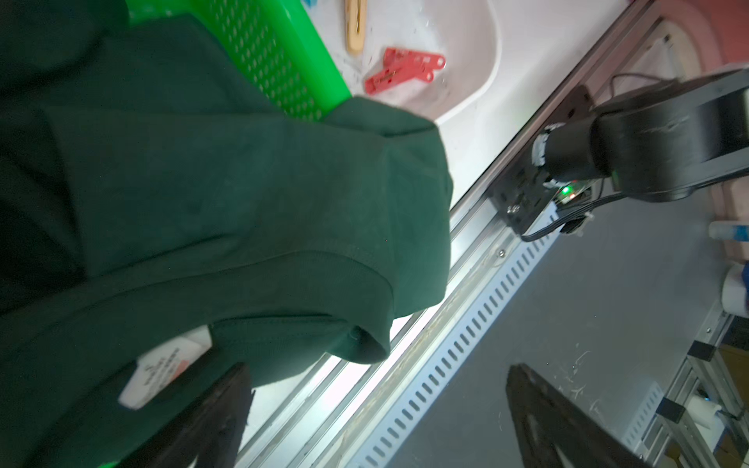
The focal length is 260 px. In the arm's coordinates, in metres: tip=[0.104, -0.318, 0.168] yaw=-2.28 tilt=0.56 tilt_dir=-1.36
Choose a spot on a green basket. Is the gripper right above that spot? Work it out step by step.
Green basket: at (266, 33)
Spot straight below the gripper: (315, 282)
Gap right in the image ≈ -0.036 m
Gap up in the image ≈ 0.156 m
Image right, in the arm's axes = (cos(yaw), sin(yaw)) = (cos(-2.28), sin(-2.28)) = (-0.651, -0.759)
Image up, in the arm's axes = (-sin(yaw), cos(yaw)) = (0.759, -0.651)
Move = gap right × image right + gap up × image up = -0.036 × (-0.651, -0.759) + 0.156 × (0.759, -0.651) = (0.142, -0.074) m
Goal = tip + move = (0.104, -0.318) + (0.142, -0.074) = (0.246, -0.392) m
Length of the move = √(0.142² + (-0.074)²) = 0.160 m
Lined up (within 0.02 m)? 0.160 ≥ 0.02, so no
